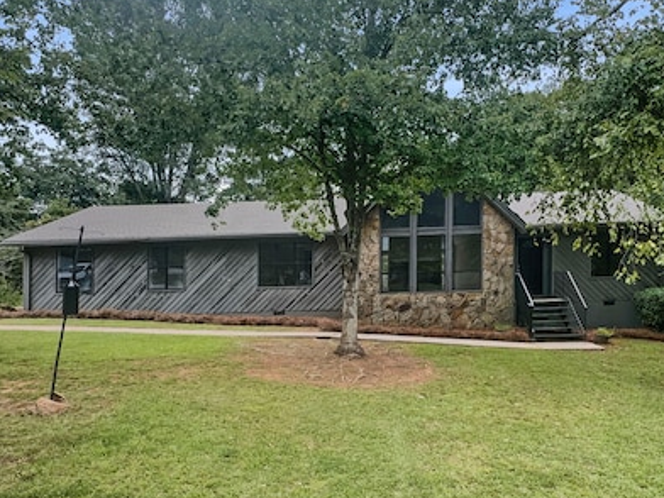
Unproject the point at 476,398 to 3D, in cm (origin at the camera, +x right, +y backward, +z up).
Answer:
(188, -586, -194)

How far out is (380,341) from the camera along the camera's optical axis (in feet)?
34.4

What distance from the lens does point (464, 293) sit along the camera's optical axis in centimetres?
1281

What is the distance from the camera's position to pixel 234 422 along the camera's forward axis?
505 cm

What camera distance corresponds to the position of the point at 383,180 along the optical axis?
8.34 m

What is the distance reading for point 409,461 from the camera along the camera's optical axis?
3939 millimetres

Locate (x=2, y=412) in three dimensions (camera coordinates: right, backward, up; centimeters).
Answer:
(-354, -553, -181)

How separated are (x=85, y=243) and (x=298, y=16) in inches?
522

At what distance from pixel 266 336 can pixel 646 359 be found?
7907 mm

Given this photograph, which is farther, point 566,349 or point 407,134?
point 566,349

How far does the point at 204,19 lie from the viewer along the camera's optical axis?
761 centimetres

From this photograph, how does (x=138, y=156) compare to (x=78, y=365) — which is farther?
(x=138, y=156)

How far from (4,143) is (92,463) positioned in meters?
6.89

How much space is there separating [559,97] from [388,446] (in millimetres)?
6145

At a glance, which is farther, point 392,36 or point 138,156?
point 138,156

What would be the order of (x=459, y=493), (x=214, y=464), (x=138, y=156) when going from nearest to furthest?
1. (x=459, y=493)
2. (x=214, y=464)
3. (x=138, y=156)

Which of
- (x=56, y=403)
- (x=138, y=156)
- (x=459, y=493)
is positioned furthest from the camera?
(x=138, y=156)

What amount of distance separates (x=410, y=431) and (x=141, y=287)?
14426 mm

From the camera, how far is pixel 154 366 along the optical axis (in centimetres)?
776

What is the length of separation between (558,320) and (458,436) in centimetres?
800

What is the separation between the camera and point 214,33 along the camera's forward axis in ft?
24.6

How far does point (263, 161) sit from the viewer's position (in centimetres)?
864

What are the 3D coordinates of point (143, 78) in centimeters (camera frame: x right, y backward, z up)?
(-293, -849, 264)
